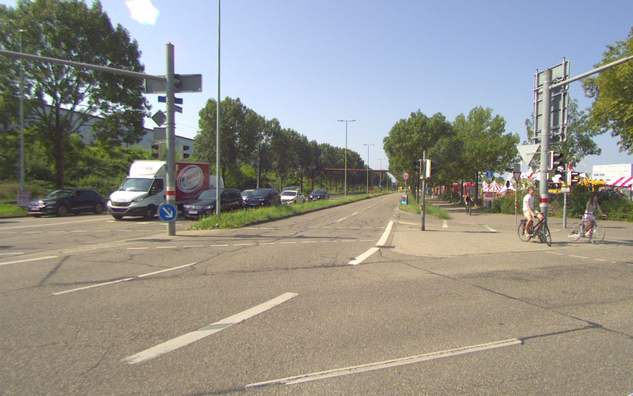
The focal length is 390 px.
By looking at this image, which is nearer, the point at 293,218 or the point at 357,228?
the point at 357,228

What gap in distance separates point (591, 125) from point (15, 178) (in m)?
37.6

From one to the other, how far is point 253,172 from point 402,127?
43.5m

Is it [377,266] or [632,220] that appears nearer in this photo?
[377,266]

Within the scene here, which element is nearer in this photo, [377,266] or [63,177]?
[377,266]

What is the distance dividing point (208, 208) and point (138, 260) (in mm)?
11347

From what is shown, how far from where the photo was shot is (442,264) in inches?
335

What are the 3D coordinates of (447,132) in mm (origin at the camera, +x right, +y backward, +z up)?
(10967, -32517, 5255)

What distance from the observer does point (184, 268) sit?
786 centimetres

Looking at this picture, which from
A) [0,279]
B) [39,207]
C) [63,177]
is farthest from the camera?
[63,177]

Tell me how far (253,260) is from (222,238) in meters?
4.25

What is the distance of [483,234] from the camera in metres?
15.7

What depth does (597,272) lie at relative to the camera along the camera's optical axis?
309 inches

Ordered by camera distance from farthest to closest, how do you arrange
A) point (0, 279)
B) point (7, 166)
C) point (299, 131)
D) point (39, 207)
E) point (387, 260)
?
1. point (299, 131)
2. point (7, 166)
3. point (39, 207)
4. point (387, 260)
5. point (0, 279)

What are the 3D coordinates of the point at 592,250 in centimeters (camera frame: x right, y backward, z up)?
(801, -1114, -147)

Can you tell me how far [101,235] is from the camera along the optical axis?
1316 cm

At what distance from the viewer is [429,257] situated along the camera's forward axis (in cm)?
970

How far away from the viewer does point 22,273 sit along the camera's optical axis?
7.24 meters

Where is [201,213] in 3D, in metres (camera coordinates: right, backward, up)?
(-5.79, -19.81, -0.76)

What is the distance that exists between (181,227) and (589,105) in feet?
92.4

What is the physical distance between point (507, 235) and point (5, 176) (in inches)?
1308

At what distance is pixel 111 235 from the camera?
1325 centimetres

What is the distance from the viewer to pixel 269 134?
60607mm
